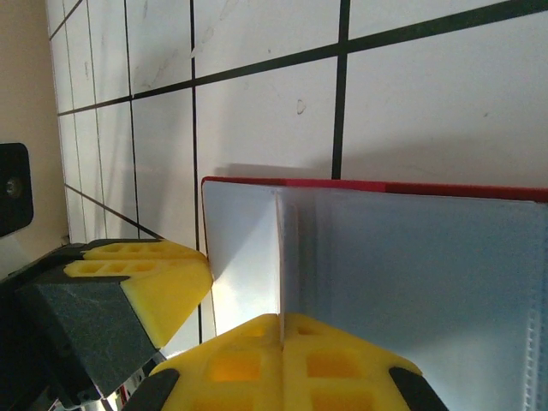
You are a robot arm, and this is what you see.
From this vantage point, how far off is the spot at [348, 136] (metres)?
Roughly 0.110 metres.

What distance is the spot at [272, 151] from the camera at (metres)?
Estimated at 0.139 metres.

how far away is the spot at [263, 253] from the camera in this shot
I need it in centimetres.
That's 13.6 centimetres.

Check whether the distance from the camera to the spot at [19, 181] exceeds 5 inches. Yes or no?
yes

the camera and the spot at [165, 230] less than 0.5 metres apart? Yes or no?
yes

